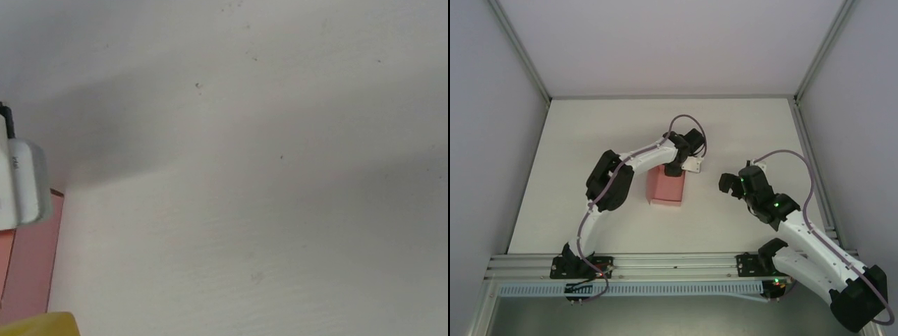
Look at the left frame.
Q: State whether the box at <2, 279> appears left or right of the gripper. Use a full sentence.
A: To line up with the box at <2, 279>, the gripper must shift left.
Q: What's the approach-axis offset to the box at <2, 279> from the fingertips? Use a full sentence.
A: Along the tool axis, the box at <2, 279> sits beyond the tool tip by 8.8 cm.
